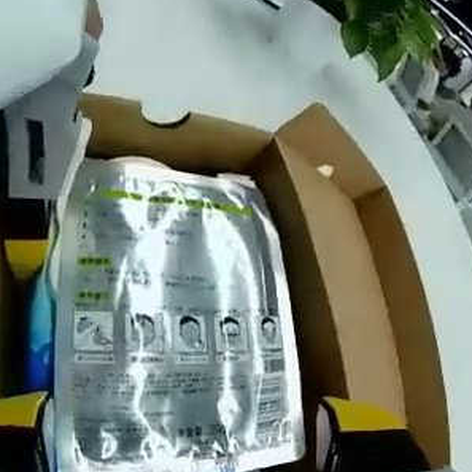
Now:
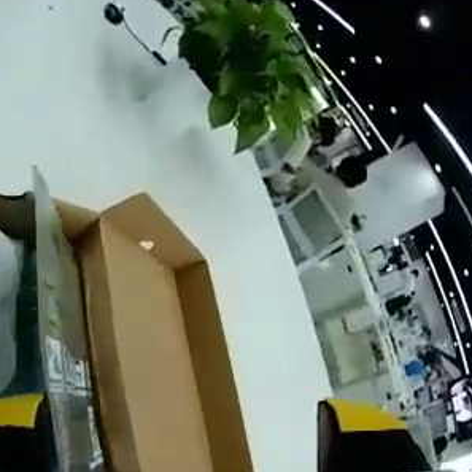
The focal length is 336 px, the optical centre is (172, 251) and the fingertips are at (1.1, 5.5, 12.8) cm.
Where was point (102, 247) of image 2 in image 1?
[286, 167]
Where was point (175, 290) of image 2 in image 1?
[359, 221]
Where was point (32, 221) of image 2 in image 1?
[198, 153]
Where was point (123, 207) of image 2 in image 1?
[297, 123]
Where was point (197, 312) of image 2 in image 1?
[385, 244]
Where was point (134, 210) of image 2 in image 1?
[309, 127]
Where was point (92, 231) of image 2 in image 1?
[270, 152]
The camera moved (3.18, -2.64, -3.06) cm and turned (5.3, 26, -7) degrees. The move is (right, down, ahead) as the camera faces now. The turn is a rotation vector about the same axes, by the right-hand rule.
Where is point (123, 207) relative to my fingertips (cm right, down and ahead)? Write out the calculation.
In image 1: (297, 123)
Lens distortion: too large to triangulate
Depth by eye ≈ 25.2 cm
Right of the camera = (x - centre x) · depth / focal length = (123 - 172) · 25.2 / 336 = -3.7 cm
Down from the camera = (y - centre y) · depth / focal length = (207 - 251) · 25.2 / 336 = -3.3 cm
Offset = (right, down, depth) - fingertips = (-3.7, -3.3, 25.2) - (1.1, 5.5, 12.8) = (-4.8, -8.8, 12.4) cm
Would closing now pinch that exact spot? no
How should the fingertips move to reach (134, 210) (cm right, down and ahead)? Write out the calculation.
In image 1: (309, 127)
Lens distortion: too large to triangulate
Depth by eye ≈ 26.1 cm
Right of the camera = (x - centre x) · depth / focal length = (134 - 172) · 26.1 / 336 = -3.0 cm
Down from the camera = (y - centre y) · depth / focal length = (210 - 251) · 26.1 / 336 = -3.2 cm
Offset = (right, down, depth) - fingertips = (-3.0, -3.2, 26.1) - (1.1, 5.5, 12.8) = (-4.1, -8.7, 13.3) cm
Would closing now pinch that exact spot? no
